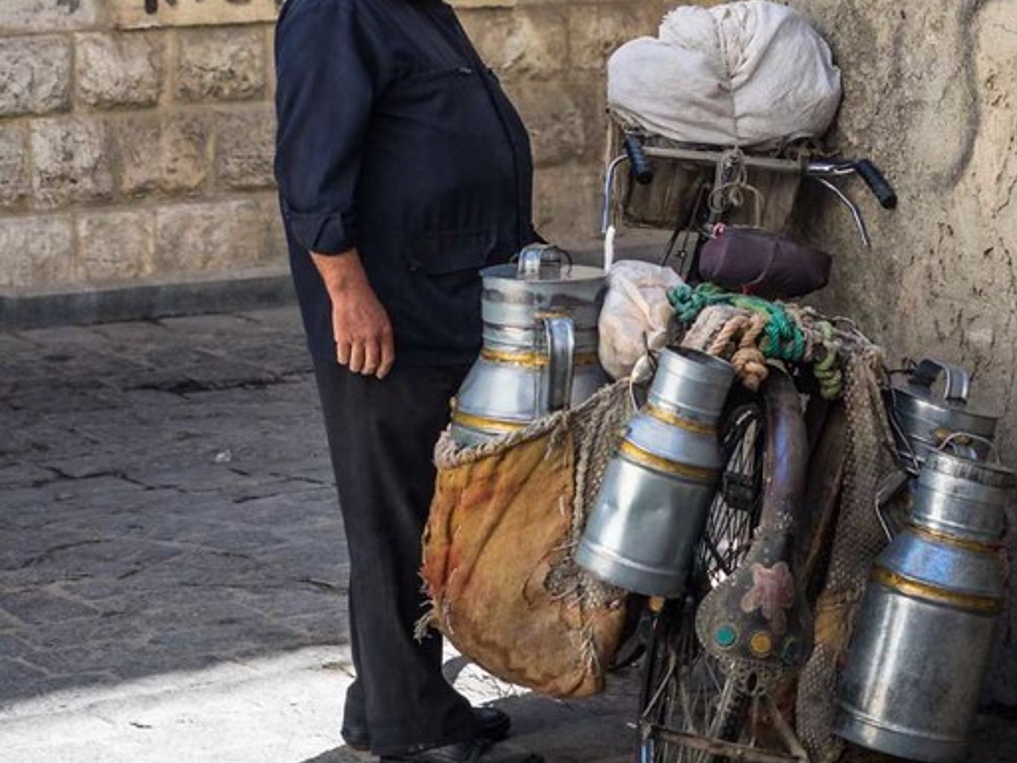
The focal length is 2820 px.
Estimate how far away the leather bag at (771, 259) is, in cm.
576.2
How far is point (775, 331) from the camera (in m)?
5.316
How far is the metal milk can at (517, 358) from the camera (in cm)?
539.5
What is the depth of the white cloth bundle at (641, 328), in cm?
536.7
